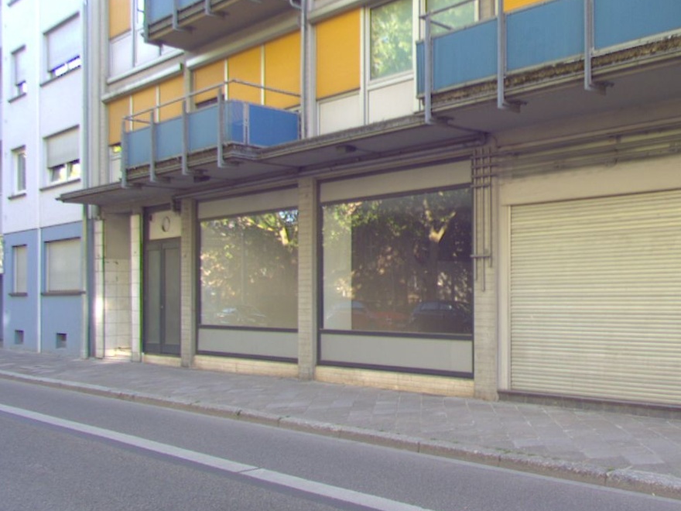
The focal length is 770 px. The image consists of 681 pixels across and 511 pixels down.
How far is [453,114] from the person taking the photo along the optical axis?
937cm

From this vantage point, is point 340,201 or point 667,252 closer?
point 667,252

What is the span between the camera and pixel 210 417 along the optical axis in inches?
432

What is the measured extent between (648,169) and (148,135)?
9520 mm

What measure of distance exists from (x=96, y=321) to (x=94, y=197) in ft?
11.0

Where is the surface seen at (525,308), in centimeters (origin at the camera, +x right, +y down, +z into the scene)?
(244, 67, 992)

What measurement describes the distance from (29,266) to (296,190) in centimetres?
1220

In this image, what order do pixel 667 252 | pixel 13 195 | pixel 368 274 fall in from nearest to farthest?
pixel 667 252 → pixel 368 274 → pixel 13 195

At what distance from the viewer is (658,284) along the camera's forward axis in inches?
334

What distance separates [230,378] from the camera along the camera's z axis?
1467 cm

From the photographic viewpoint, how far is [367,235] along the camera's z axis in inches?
767

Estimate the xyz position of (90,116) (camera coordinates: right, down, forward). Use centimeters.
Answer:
(-598, -328, 2018)

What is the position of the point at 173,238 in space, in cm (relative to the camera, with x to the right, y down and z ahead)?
(-347, -35, 1725)

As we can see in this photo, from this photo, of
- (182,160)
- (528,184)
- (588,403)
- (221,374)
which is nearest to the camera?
(588,403)

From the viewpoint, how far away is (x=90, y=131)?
66.1 feet

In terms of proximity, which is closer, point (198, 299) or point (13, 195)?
point (198, 299)

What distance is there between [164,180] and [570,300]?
8.31m

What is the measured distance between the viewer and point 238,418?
10654mm

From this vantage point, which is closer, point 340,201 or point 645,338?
point 645,338

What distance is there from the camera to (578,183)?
30.7 feet

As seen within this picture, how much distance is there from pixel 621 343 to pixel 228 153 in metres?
6.88

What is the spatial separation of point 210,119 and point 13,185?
13536mm

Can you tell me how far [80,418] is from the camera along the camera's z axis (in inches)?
436
